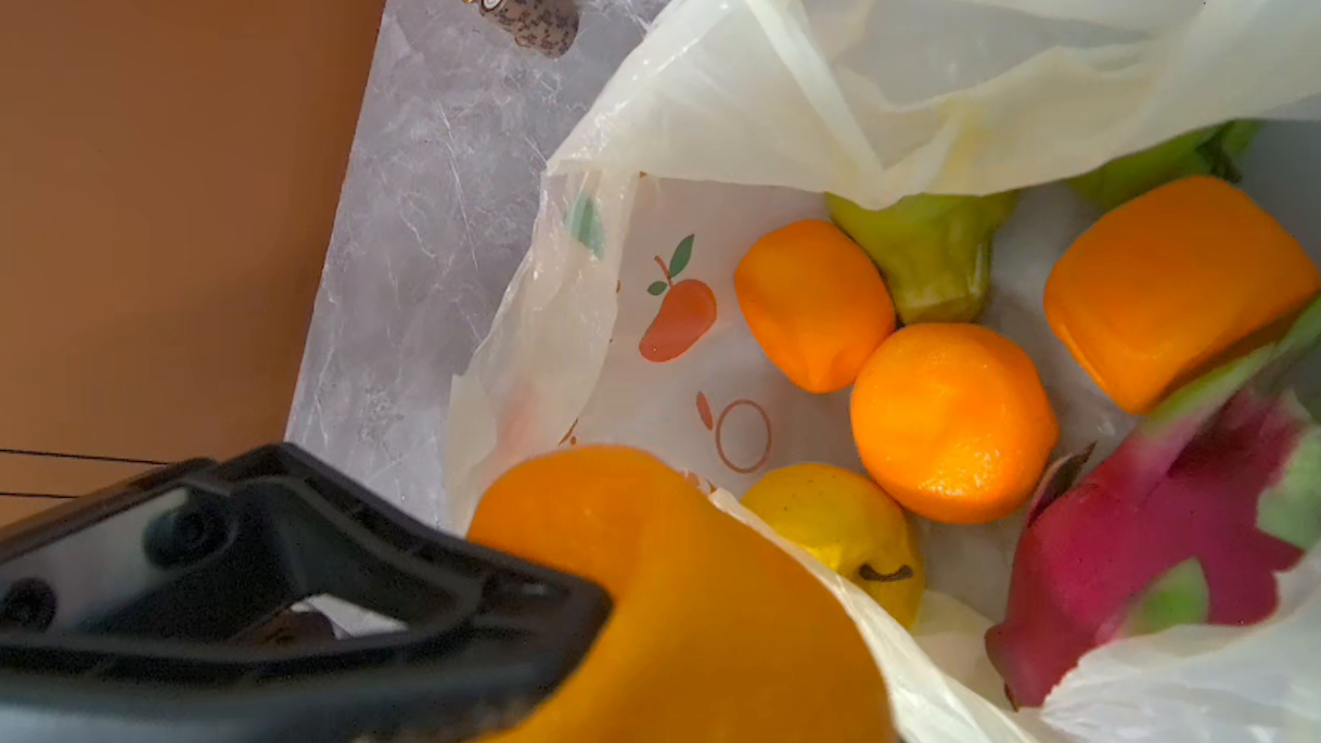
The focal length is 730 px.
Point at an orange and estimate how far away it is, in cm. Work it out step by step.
Location: (951, 404)
Opposite edges: (909, 507), (996, 333)
Span in the image = sqrt((996 - 909)^2 + (507 - 333)^2) = 195 px
True span: about 7.3 cm
Depth = focal length * true span / span in the image = 730 * 7.3 / 195 = 27.3 cm
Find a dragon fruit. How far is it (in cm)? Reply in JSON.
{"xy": [1161, 543], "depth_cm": 20.9}
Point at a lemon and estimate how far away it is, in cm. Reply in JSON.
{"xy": [813, 503], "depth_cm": 29.5}
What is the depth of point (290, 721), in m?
0.07
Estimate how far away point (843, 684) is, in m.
0.07
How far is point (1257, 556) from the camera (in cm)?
19.9
